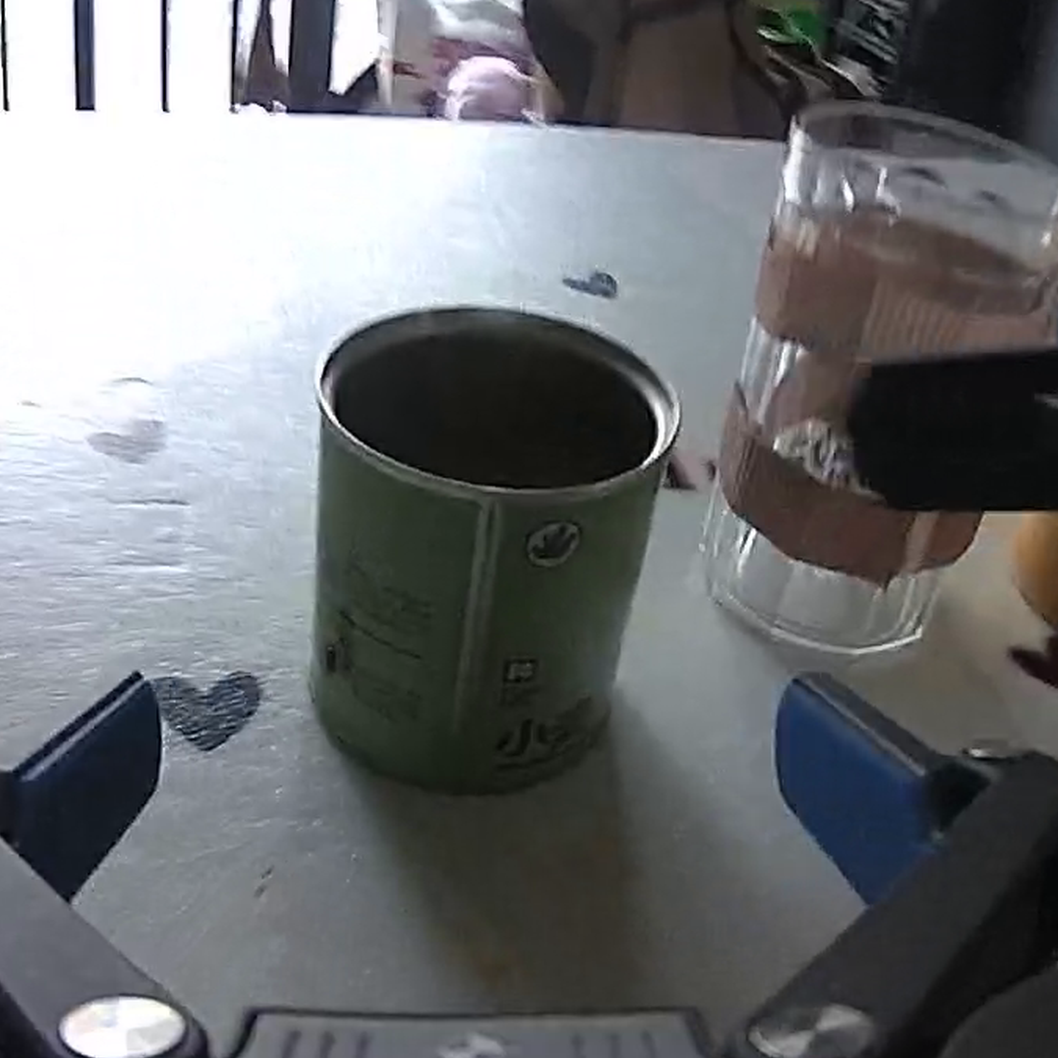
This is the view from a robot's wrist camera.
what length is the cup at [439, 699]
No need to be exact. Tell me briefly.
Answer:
Taking its longest dimension, the cup at [439, 699] measures about 10 cm.
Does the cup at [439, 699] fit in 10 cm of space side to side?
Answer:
yes
